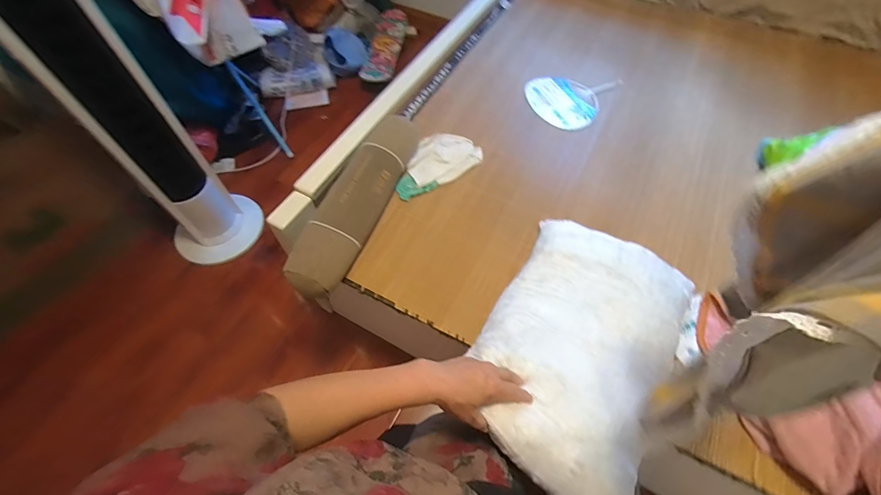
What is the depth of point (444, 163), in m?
0.977
